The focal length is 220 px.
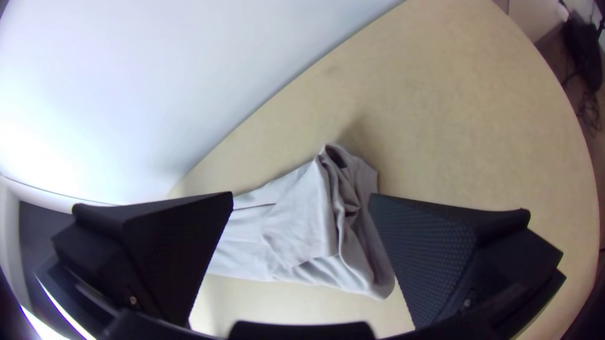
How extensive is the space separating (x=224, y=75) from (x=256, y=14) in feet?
0.485

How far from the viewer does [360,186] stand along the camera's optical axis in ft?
0.895

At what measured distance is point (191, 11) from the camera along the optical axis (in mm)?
259

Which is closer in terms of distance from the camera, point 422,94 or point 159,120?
point 422,94

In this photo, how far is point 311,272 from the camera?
11.74 inches

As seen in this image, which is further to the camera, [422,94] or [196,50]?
[196,50]

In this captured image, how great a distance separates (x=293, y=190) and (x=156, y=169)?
575 mm

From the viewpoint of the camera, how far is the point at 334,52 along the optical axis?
1.181ft

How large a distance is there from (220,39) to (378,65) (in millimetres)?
267

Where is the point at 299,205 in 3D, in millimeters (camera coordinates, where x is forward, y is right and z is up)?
(315, -3, -92)

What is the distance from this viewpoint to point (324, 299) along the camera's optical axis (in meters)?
0.280

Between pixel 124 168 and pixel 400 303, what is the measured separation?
82.8 cm

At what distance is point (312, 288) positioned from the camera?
0.298m

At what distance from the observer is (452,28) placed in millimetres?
222

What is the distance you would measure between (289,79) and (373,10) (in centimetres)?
23.5

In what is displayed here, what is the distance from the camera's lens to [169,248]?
5.5 centimetres

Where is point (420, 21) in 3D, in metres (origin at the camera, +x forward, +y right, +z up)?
(0.259, 0.183, 0.189)

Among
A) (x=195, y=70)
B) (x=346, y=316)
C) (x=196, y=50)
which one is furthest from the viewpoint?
(x=195, y=70)

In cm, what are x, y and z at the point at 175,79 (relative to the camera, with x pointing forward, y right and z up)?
(36.4, -25.0, 12.9)

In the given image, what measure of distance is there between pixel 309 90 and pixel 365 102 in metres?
0.116

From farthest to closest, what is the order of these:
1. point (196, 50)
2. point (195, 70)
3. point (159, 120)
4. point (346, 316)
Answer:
point (159, 120) > point (195, 70) > point (196, 50) > point (346, 316)

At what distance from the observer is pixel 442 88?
0.760ft

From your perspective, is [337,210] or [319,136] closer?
[337,210]
